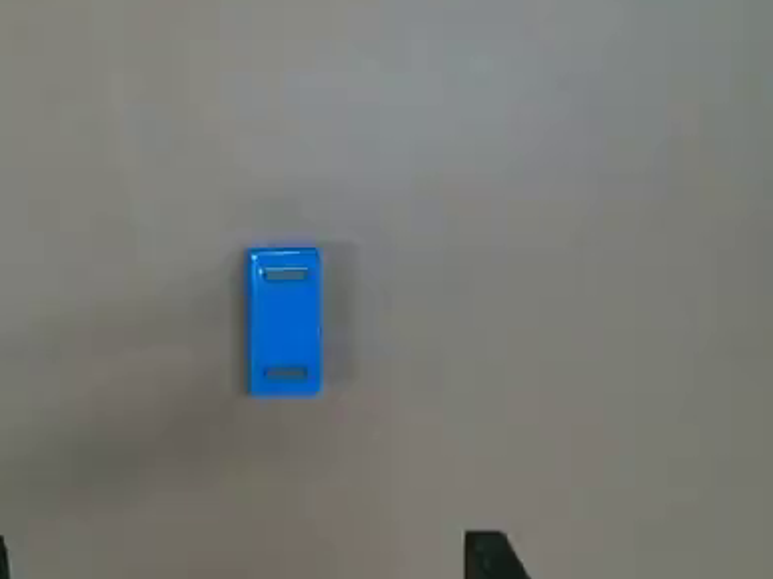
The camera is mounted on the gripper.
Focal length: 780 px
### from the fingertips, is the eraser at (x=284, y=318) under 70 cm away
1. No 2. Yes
2

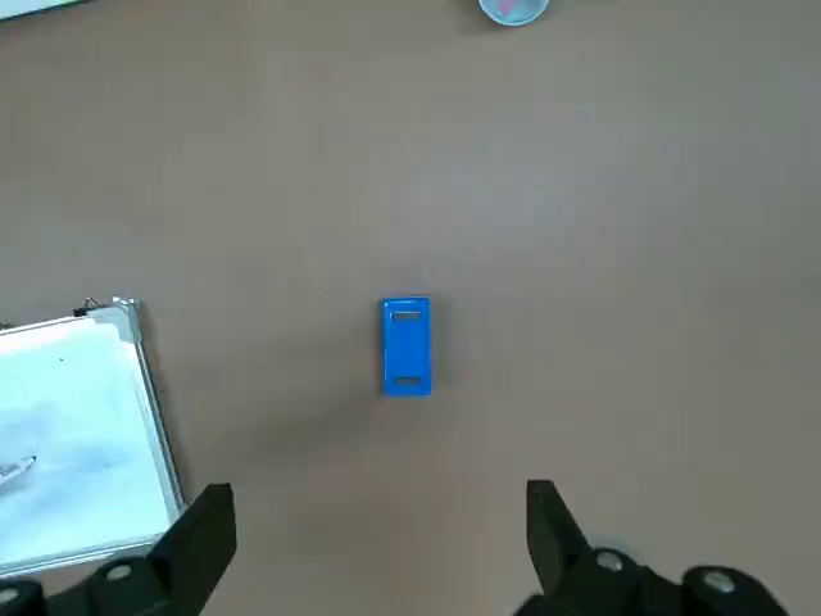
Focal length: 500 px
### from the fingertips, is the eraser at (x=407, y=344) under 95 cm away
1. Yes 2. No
1

